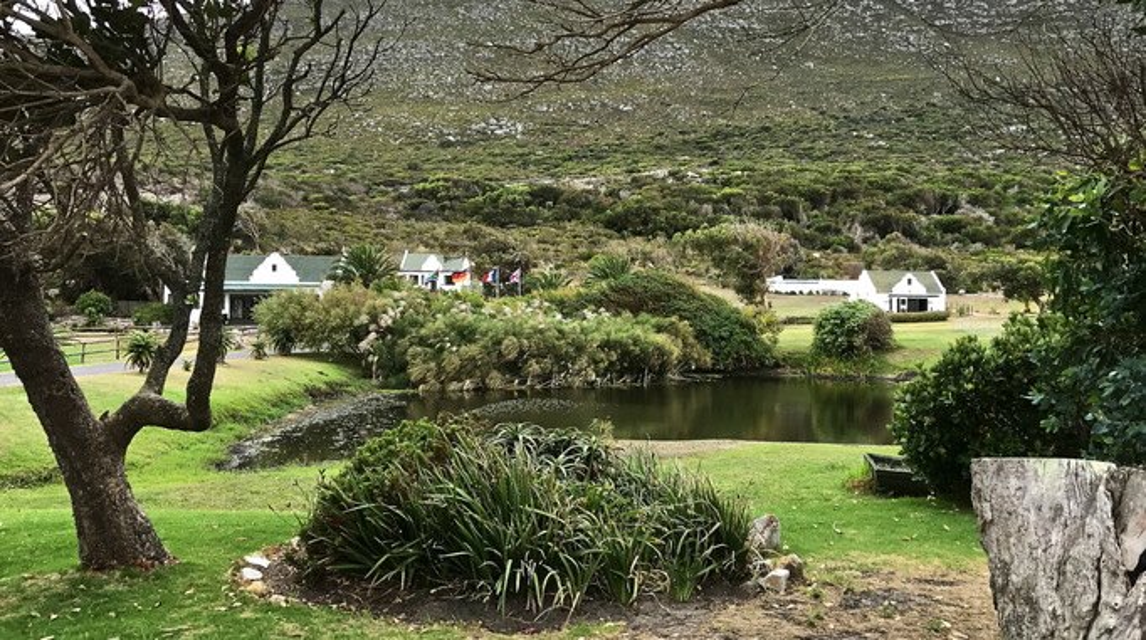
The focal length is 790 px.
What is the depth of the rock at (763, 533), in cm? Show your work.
Edge pixels: (765, 514), (765, 552)
Real size ≈ 32.2 cm
Apparent size = 552 - 514 = 38 px
Depth = focal length * real size / apparent size = 790 * 32.2 / 38 = 669.4 cm
